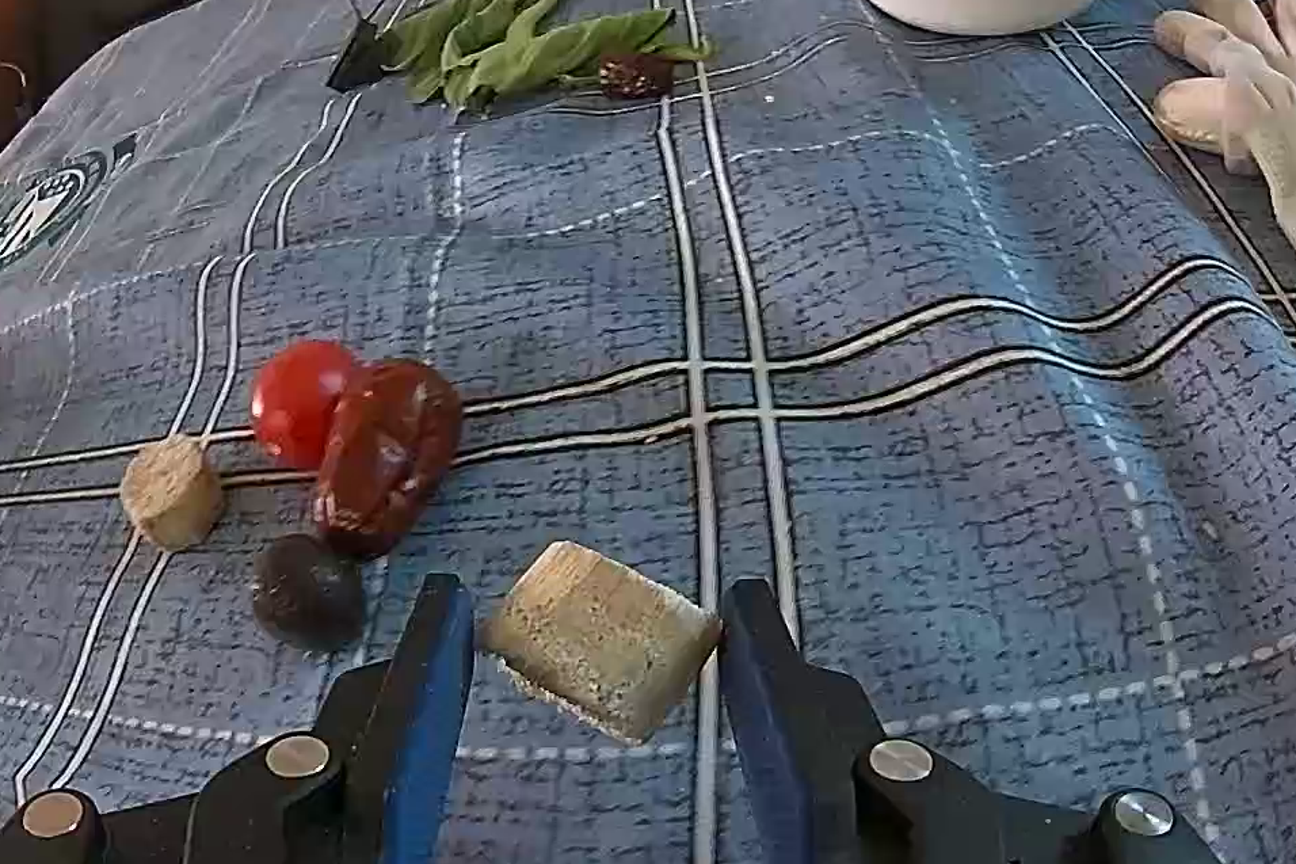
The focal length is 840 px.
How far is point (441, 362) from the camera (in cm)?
21.6
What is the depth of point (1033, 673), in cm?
12.2
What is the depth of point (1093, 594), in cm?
12.7
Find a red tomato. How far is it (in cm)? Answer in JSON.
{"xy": [296, 392], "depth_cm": 19.0}
